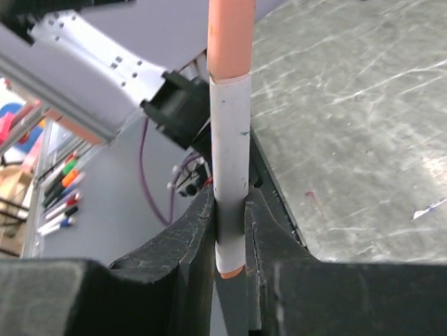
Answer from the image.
Q1. what is distance between the spot at pixel (118, 148) and the upright pen at (229, 124)
Give it in cm. No need to be exact.
A1. 71

Q2. Please report the distance between the lens and the spot at pixel (4, 145). Give it in cm. No need to be exact.
A2. 127

Q3. What's the z-distance of the spot at pixel (233, 288) from the camera? Give it in cm. No need to be exact.
A3. 43

Q4. How far off is the white pen at (230, 153) from the pink cap at (233, 13)? Give it in cm. No need to be exact.
A4. 4

Q5. What's the distance to the upright pen at (229, 124) from the camera position? Give it in cm. No need to be exact.
A5. 11

